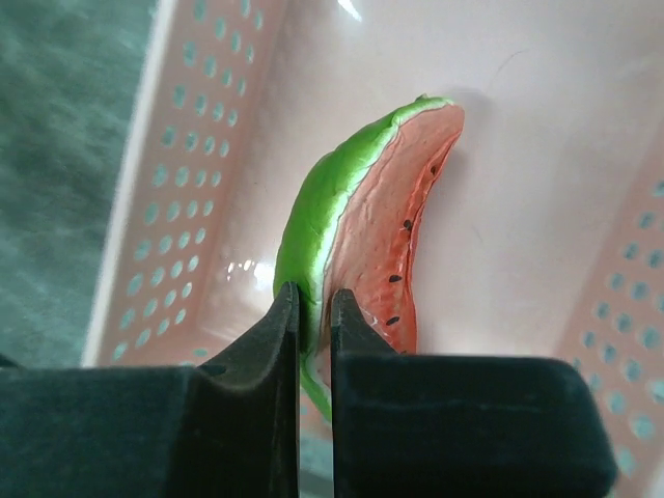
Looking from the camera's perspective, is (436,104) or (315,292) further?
(436,104)

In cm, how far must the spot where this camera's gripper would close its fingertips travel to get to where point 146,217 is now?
7.4

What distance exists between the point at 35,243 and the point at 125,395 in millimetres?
260

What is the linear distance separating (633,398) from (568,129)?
123 mm

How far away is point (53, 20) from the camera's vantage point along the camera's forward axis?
0.214 metres

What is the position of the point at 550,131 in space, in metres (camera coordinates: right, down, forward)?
(0.103, -0.056, 0.197)

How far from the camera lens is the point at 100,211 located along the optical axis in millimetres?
229

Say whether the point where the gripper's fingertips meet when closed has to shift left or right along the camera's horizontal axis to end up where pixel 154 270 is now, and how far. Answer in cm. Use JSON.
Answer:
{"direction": "left", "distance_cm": 7.4}

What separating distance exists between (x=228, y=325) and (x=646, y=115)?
23.7 centimetres

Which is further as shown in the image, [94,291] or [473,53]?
[94,291]

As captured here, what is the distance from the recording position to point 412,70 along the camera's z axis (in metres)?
0.199

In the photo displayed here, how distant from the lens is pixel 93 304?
0.782 ft

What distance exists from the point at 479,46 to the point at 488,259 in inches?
4.12

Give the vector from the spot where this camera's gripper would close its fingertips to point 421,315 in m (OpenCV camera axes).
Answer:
(0.047, 0.020, 0.069)

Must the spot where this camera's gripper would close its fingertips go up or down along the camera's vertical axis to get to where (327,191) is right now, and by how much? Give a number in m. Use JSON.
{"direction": "up", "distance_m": 0.036}

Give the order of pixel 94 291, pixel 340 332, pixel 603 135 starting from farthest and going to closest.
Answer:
pixel 94 291 → pixel 603 135 → pixel 340 332

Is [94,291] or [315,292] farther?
[94,291]

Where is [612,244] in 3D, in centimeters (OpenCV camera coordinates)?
(13.3, -0.1, 19.7)

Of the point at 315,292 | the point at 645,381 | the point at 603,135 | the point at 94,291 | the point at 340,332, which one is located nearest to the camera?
the point at 340,332

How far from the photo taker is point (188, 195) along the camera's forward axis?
0.565ft

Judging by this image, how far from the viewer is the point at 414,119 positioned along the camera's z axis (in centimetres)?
15.0

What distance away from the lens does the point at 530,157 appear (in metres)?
0.200

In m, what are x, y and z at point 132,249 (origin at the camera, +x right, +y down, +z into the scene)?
(-0.077, 0.001, 0.150)

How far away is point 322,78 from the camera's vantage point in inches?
8.01

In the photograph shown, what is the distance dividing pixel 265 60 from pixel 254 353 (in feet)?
0.519

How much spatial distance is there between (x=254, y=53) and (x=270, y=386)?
16.2 cm

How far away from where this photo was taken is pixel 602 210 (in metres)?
0.200
